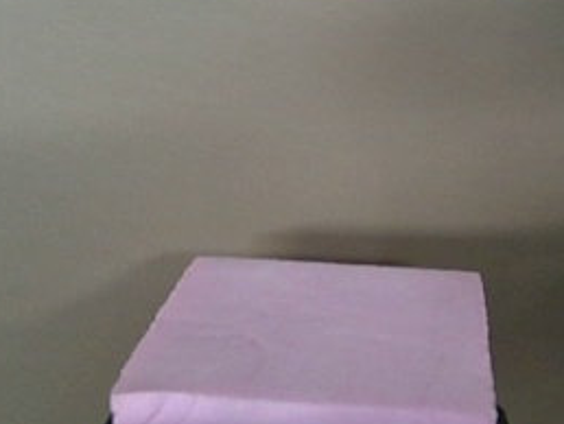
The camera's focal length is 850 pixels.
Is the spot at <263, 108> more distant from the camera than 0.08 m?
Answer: yes
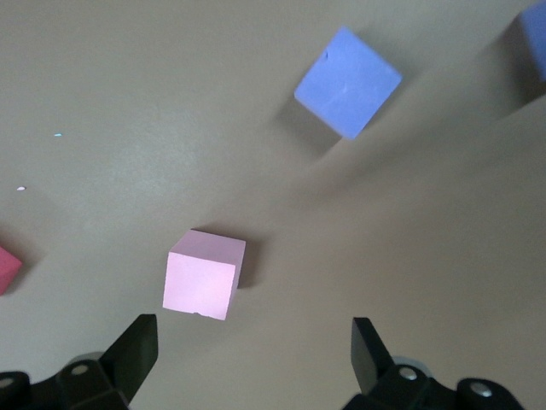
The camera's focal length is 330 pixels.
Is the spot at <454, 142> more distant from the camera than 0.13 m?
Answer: yes
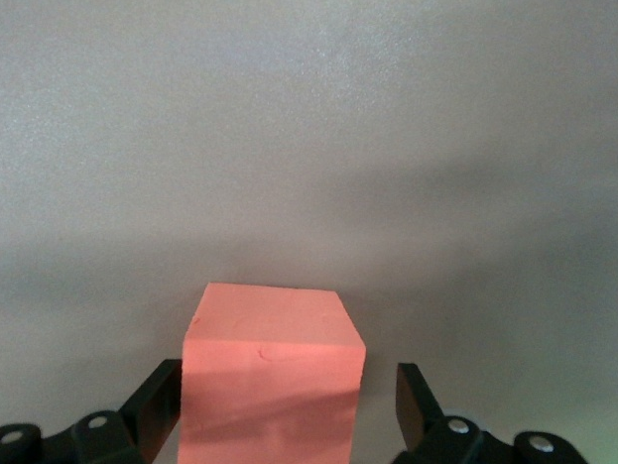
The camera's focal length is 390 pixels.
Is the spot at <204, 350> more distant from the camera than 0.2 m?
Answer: no
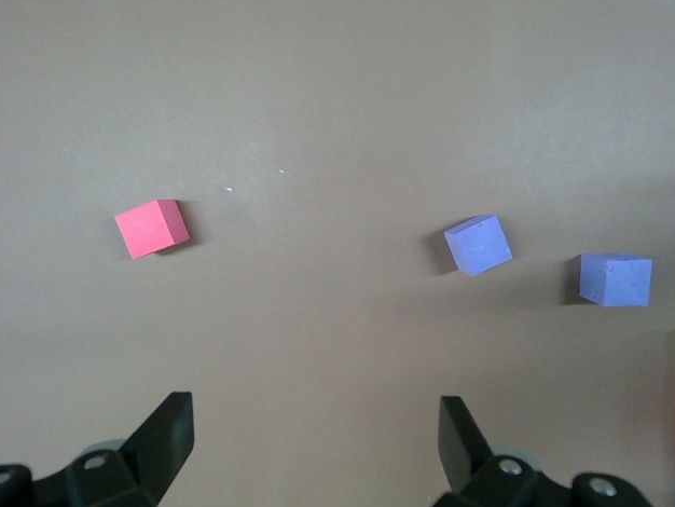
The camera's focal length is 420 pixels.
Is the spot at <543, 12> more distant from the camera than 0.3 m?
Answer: yes
